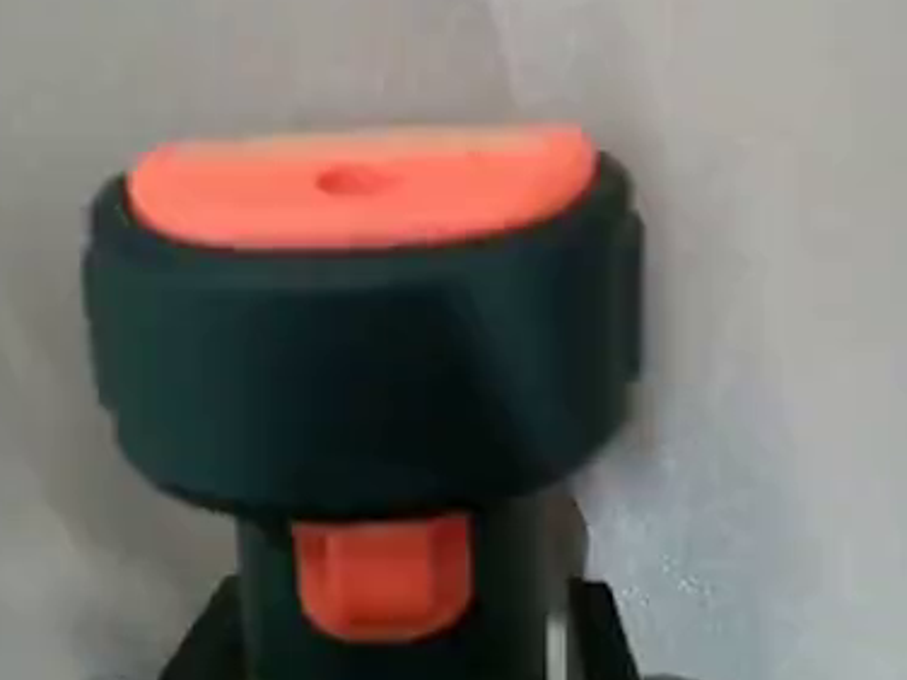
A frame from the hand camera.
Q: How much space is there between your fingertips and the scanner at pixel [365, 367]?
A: 8.5 cm.
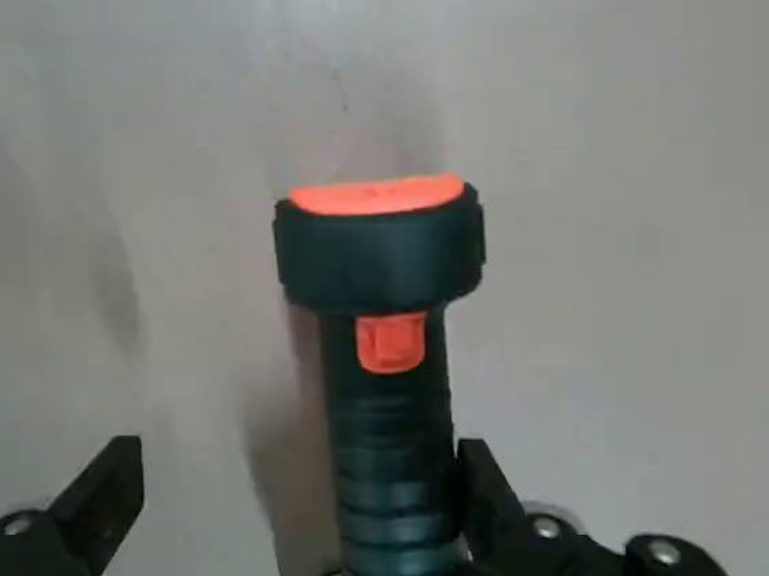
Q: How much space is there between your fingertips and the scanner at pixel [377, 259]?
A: 7.2 cm.
